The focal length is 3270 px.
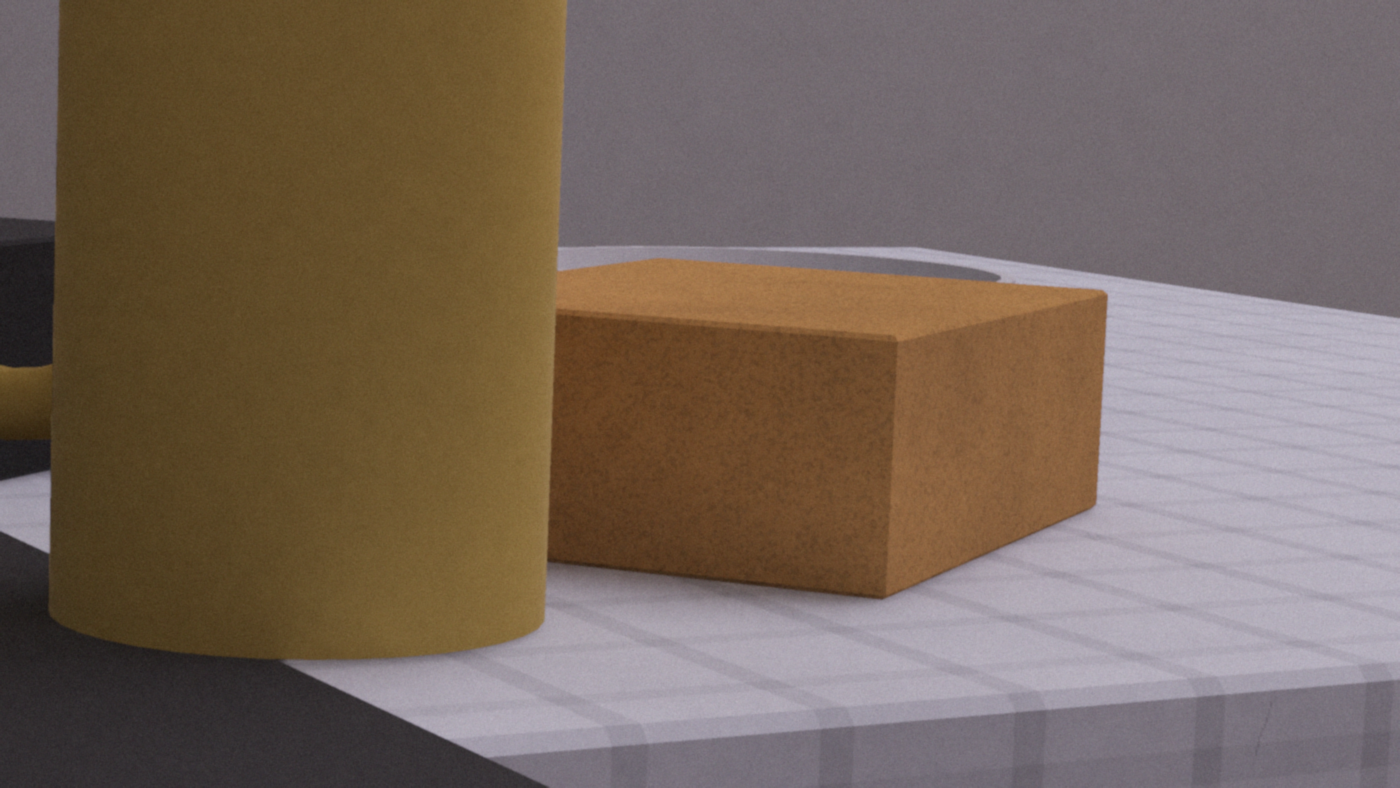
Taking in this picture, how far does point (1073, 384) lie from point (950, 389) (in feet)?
0.217

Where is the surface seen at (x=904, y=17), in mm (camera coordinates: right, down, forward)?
(230, -423, 3669)

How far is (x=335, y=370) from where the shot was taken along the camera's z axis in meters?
0.409

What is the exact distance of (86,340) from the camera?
1.375ft

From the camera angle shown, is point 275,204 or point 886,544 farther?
point 886,544

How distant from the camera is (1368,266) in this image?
3702mm

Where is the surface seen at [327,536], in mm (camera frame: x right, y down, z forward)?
(-47, 18, 411)

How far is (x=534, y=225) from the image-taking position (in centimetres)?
42.6

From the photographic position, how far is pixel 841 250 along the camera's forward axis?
3.923 ft

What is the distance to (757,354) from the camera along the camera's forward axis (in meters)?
0.477

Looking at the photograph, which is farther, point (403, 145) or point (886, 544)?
point (886, 544)

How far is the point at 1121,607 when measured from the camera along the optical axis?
476mm

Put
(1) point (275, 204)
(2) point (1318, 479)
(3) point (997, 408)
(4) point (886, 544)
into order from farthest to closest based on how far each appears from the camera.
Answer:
1. (2) point (1318, 479)
2. (3) point (997, 408)
3. (4) point (886, 544)
4. (1) point (275, 204)

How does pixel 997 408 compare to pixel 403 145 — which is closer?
pixel 403 145

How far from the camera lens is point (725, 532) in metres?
0.481

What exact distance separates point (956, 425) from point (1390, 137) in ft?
10.784

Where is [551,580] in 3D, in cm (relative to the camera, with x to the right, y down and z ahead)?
(-2.2, 2.7, 47.9)

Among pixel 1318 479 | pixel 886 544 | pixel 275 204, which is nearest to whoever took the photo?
pixel 275 204

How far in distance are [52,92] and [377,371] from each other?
11.010 ft

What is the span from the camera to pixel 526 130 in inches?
16.61

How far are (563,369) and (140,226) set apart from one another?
0.095m

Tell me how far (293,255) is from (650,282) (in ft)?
0.473
